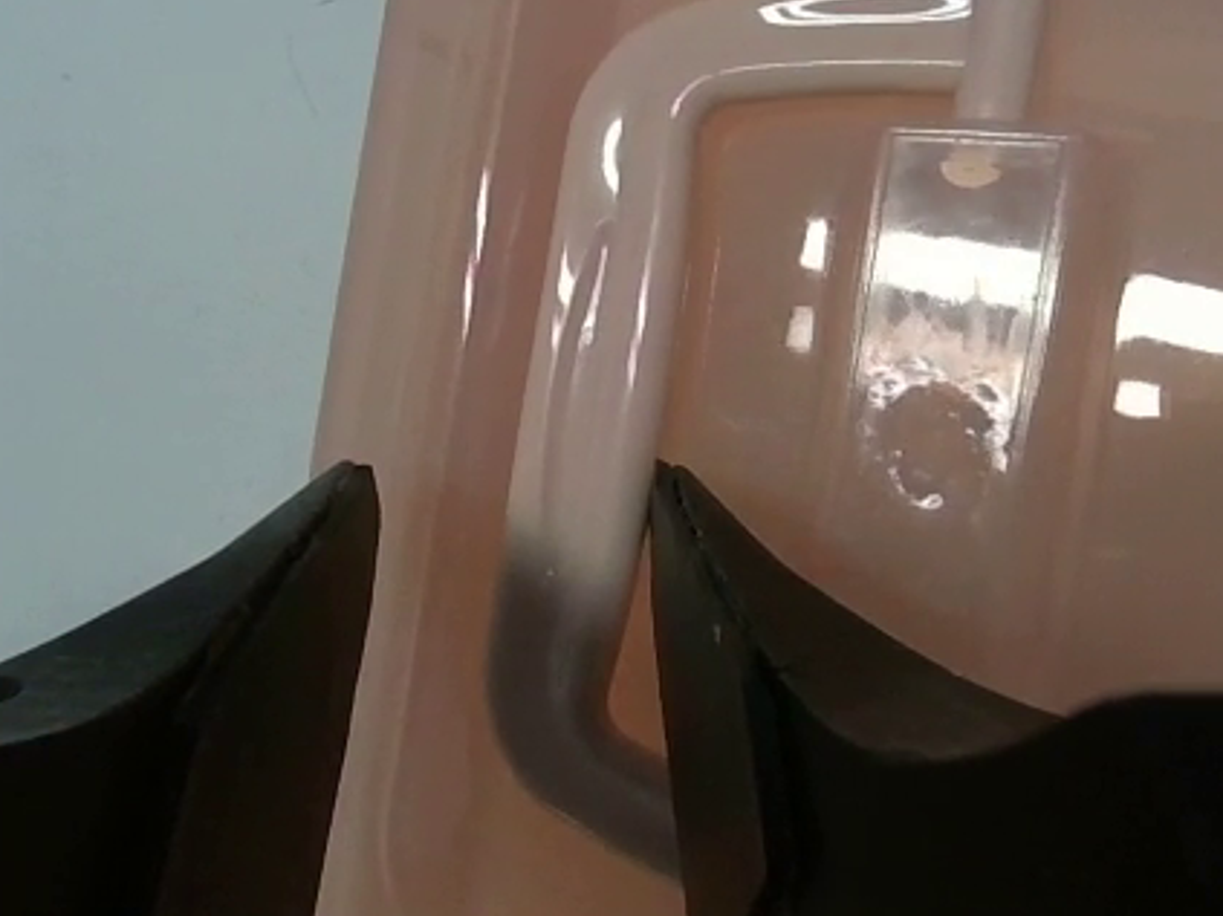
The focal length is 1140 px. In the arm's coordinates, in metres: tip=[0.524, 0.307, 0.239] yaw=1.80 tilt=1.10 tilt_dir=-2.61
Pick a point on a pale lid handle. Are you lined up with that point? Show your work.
Pale lid handle: pixel (582, 527)
Going straight down, the gripper lands at: (511, 495)
Error right in the image ≈ 0.010 m
Error up in the image ≈ -0.004 m
Image right, in the arm's axes = (cos(yaw), sin(yaw)) = (cos(1.80), sin(1.80)) = (-0.227, 0.974)
Image up, in the arm's axes = (-sin(yaw), cos(yaw)) = (-0.974, -0.227)
Move = error right · image right + error up · image up = 0.010 · (-0.227, 0.974) + (-0.004) · (-0.974, -0.227) = (0.002, 0.011) m
New position = tip + move = (0.524, 0.307) + (0.002, 0.011) = (0.526, 0.318) m
Length of the move = √(0.002² + 0.011²) = 0.011 m
Lined up (within 0.02 m)? 0.011 < 0.02, so yes
